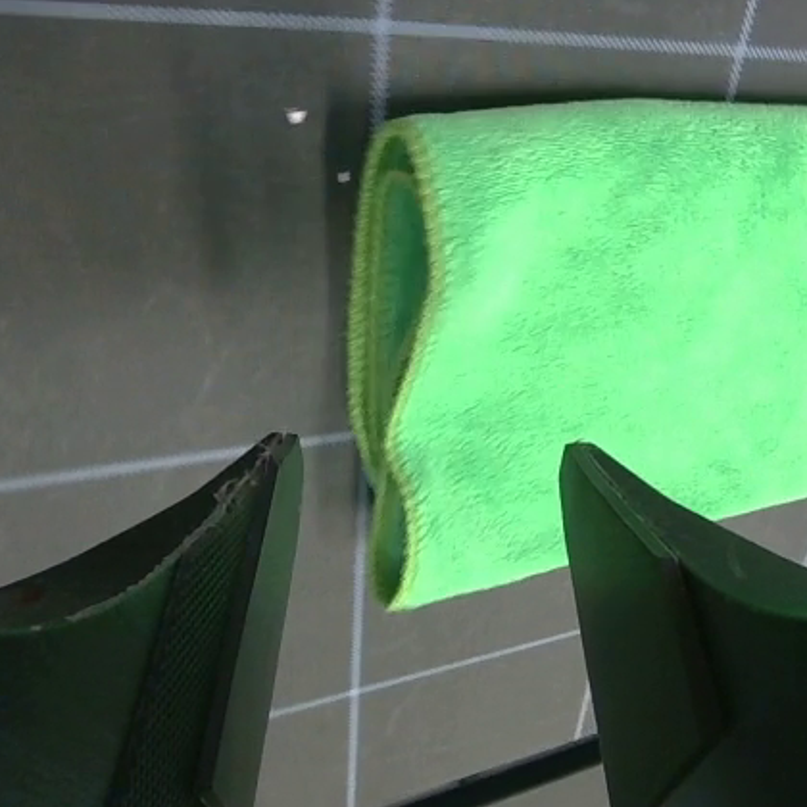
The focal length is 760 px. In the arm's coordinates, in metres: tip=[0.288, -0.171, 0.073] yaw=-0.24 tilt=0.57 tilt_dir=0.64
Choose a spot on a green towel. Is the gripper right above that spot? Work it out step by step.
Green towel: at (781, 304)
Going straight down, the gripper lands at: (363, 361)
Gap right in the image ≈ 0.135 m
Gap up in the image ≈ -0.004 m
Image right, in the arm's axes = (cos(yaw), sin(yaw)) = (cos(-0.24), sin(-0.24)) = (0.971, -0.238)
Image up, in the arm's axes = (-sin(yaw), cos(yaw)) = (0.238, 0.971)
Move = gap right · image right + gap up · image up = 0.135 · (0.971, -0.238) + (-0.004) · (0.238, 0.971) = (0.130, -0.036) m
Target = tip + move = (0.288, -0.171) + (0.130, -0.036) = (0.418, -0.207) m
Length of the move = √(0.130² + (-0.036)²) = 0.135 m
Lined up (within 0.02 m)? 0.135 ≥ 0.02, so no
